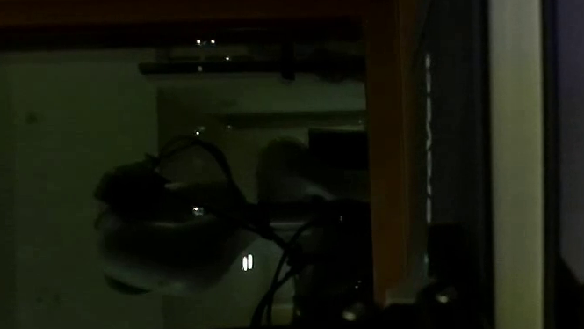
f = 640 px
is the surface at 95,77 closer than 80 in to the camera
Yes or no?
no
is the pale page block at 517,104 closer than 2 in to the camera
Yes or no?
no
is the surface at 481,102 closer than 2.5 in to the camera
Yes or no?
no
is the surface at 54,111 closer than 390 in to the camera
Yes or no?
yes
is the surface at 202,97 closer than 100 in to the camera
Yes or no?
no
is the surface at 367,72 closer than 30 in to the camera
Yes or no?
yes
